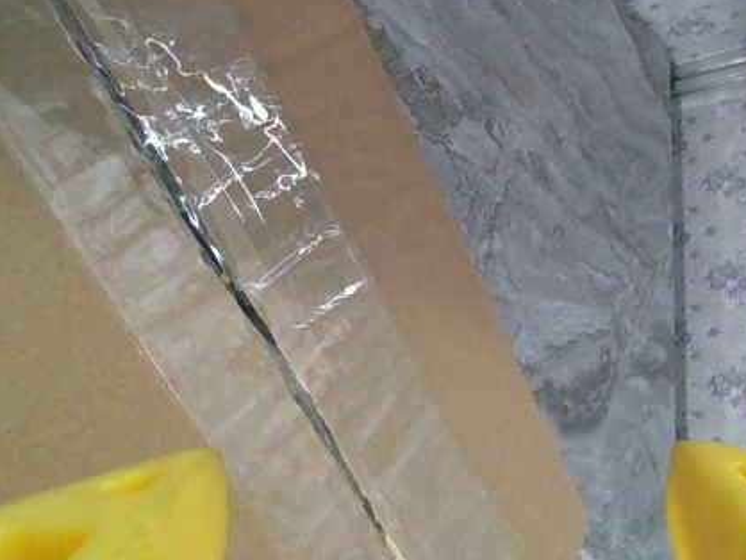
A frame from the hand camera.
the box at column 157, row 229 distance along gripper axis: 3.6 cm.
sideways and up-down gripper shift to the box at column 157, row 229: 4.8 cm left and 2.0 cm up.
